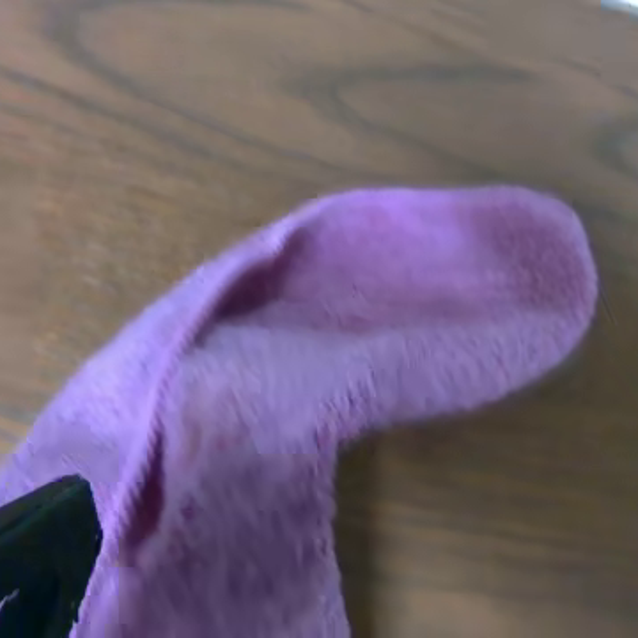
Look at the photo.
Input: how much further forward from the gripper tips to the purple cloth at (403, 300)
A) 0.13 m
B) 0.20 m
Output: A)
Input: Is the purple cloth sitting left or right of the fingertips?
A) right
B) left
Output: A)
